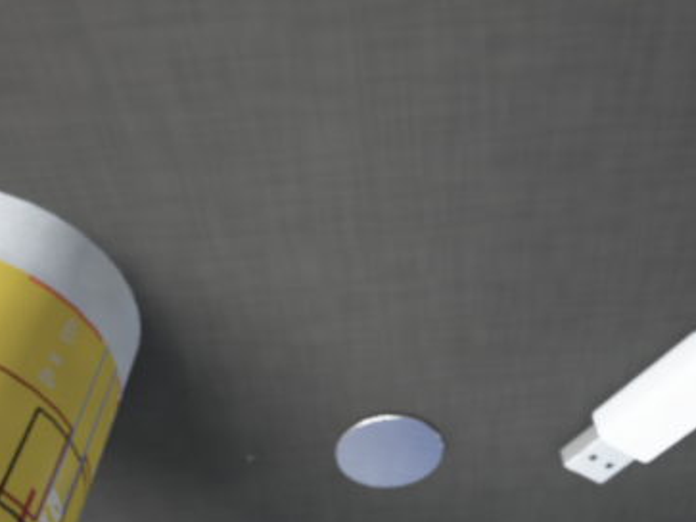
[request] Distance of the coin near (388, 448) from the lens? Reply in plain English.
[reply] The coin near (388, 448) appears at a camera distance of 15.0 cm.
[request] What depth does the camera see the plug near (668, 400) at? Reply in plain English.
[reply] The z-distance from the camera to the plug near (668, 400) is 13.3 cm.
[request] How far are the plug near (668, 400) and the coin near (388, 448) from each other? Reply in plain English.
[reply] Measured point to point, the plug near (668, 400) and the coin near (388, 448) are 6.0 cm apart.
